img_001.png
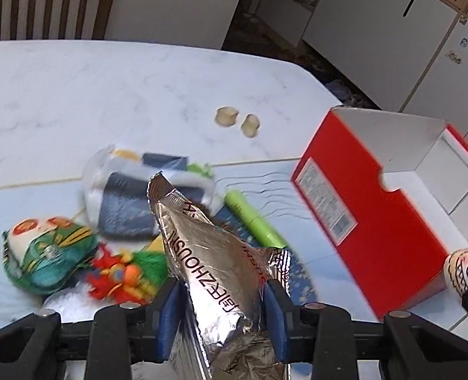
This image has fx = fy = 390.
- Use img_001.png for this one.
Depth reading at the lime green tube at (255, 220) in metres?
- Depth: 0.387 metres.
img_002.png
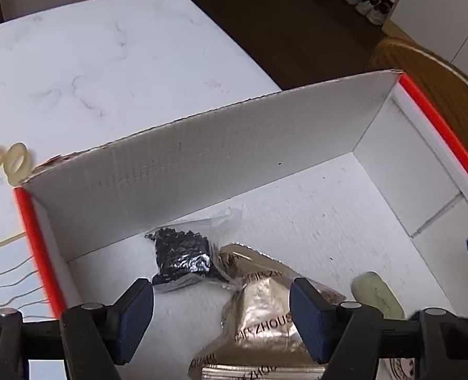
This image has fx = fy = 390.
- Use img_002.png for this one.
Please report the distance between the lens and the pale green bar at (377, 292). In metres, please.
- 0.275 metres from the camera.
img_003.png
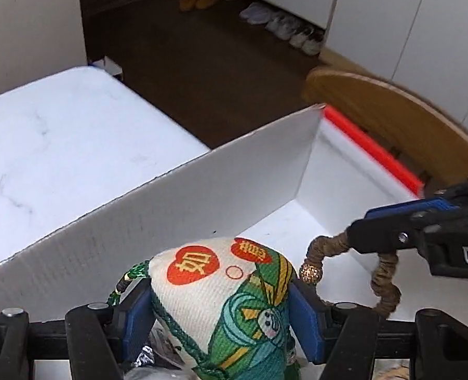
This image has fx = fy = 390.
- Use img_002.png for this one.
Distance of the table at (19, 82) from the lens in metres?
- Roughly 0.346 metres.
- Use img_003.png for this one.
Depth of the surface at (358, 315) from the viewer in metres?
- Close to 0.097 metres.
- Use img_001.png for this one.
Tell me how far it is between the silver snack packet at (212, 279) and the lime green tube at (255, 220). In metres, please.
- About 0.250 metres.
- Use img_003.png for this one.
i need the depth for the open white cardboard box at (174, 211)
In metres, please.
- It's 0.240 metres away.
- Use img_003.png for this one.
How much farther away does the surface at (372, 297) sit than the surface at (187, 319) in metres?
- 0.171 metres behind.
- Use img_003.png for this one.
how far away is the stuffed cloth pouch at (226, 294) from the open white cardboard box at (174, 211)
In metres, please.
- It's about 0.119 metres.
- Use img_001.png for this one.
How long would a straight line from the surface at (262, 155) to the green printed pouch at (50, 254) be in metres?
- Straight line: 0.310 metres.
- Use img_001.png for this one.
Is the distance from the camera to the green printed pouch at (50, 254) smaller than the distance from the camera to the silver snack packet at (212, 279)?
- no
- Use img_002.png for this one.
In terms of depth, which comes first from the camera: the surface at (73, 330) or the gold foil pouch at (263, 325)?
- That would be the surface at (73, 330).
